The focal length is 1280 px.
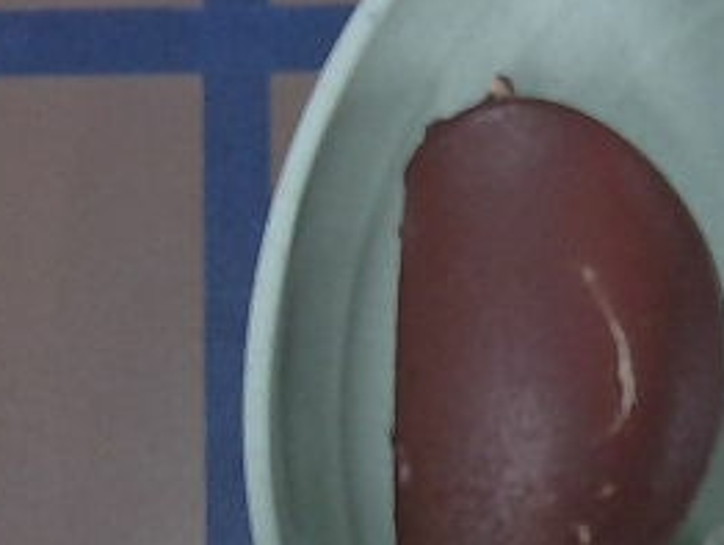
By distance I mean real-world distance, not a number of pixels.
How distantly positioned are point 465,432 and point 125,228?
7.3cm

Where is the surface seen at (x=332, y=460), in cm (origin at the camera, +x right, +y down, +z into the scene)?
(-0.4, 2.5, 17.2)

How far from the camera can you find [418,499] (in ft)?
0.487

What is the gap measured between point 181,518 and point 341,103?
6.8 centimetres

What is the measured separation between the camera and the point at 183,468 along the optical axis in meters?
0.193

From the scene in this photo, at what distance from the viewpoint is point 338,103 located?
0.165m

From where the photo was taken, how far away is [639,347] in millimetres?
143

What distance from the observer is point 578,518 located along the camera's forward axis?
0.473 feet

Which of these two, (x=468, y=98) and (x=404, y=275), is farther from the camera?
(x=468, y=98)

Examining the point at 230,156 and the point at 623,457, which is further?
the point at 230,156

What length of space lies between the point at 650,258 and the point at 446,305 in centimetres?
2.4

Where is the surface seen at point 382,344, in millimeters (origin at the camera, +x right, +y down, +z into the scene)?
(3, 10, 179)

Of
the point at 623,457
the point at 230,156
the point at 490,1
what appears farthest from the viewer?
the point at 230,156

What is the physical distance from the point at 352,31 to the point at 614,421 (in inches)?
2.35

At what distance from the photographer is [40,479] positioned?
19.6 centimetres

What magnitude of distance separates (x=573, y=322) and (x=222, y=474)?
0.230 ft

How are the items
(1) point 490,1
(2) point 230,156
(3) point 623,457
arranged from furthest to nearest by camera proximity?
(2) point 230,156 > (1) point 490,1 > (3) point 623,457

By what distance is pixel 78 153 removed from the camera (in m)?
0.200

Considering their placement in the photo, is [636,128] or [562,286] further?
[636,128]

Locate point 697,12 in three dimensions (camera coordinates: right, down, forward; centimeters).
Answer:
(4.8, -3.7, 18.2)

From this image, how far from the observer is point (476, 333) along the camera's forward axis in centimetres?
14.6

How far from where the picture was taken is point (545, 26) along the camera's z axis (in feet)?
0.590

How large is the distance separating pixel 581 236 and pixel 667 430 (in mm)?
25
